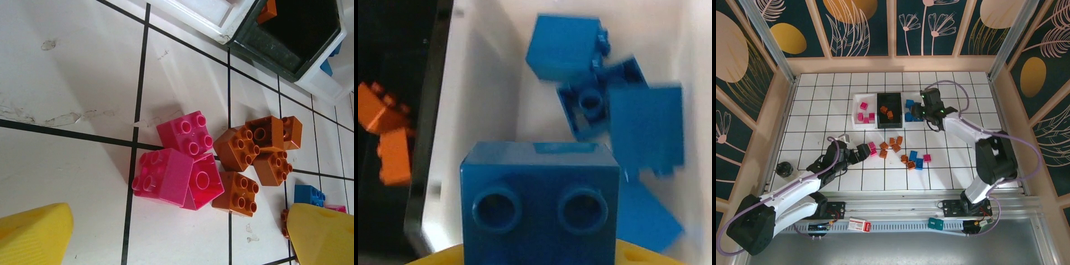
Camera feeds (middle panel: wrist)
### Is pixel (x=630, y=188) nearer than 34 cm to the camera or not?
Yes

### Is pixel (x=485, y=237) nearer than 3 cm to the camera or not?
No

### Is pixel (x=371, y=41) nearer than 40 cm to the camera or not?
Yes

